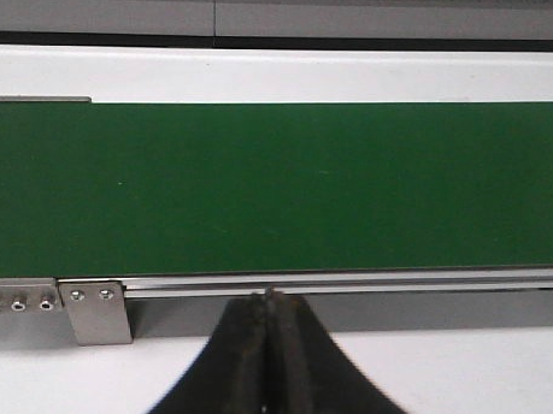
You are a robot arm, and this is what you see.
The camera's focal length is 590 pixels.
The camera sees pixel (x=10, y=254) at a depth of 12.9 inches.
From the viewpoint of this photo, pixel (x=449, y=93) is 22.3 inches away.
From pixel (x=462, y=106) to pixel (x=263, y=57) it is 8.6 inches.
The depth at pixel (x=462, y=106) is 17.4 inches.
Between pixel (x=263, y=57) and pixel (x=229, y=281), the object deeper in the scene is pixel (x=263, y=57).
